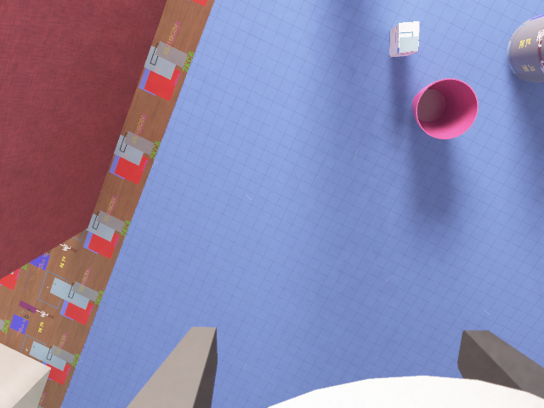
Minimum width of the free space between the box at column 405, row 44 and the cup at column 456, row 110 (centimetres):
3.2
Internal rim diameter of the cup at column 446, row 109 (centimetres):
5.3
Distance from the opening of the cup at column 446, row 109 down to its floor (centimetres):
7.8
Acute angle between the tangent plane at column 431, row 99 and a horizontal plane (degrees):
0
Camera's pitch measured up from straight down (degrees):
17
